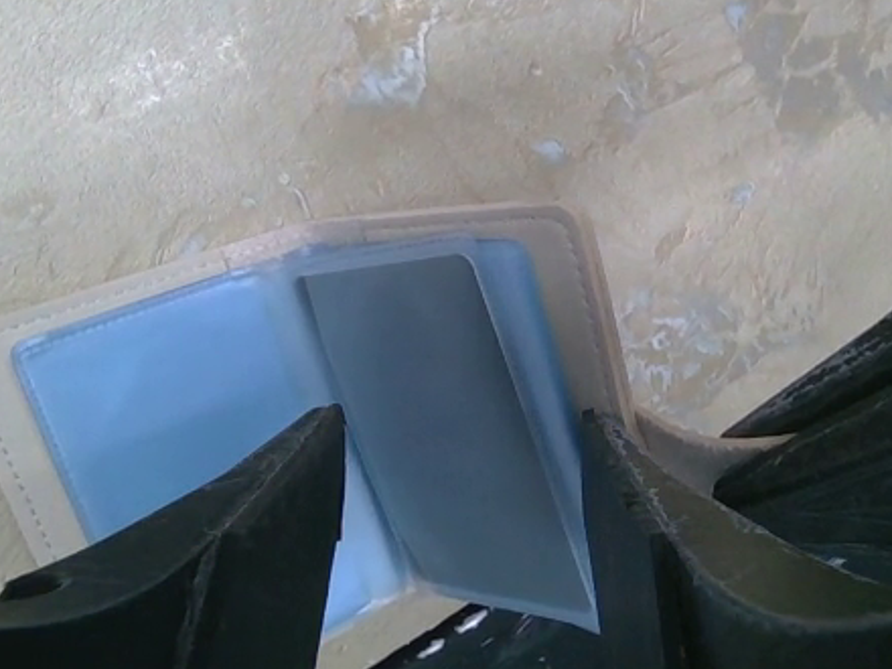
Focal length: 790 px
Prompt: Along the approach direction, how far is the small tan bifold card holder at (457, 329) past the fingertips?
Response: Ignoring sideways offset, the small tan bifold card holder at (457, 329) is ahead of the fingertips along the gripper's pointing direction by 20 millimetres.

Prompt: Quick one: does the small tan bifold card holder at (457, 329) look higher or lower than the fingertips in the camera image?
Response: In the camera image, the small tan bifold card holder at (457, 329) appears higher than the fingertips.

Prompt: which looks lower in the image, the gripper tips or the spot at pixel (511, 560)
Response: The spot at pixel (511, 560) is lower in the image.

